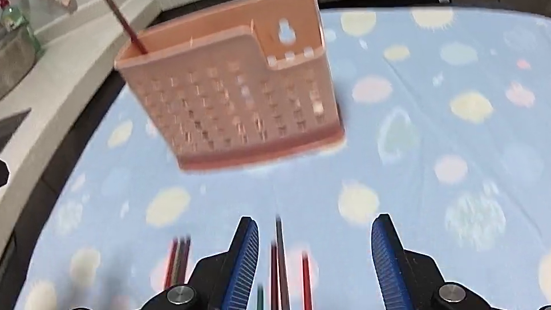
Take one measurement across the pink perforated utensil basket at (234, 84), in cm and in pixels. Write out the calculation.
True size ~ 15.8 cm
Edges: (210, 8), (248, 163)
Size in the image = sqrt((248 - 210)**2 + (163 - 8)**2) = 160 px
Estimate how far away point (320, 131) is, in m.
0.344
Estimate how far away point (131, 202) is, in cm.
35.5
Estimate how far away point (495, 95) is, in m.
0.349
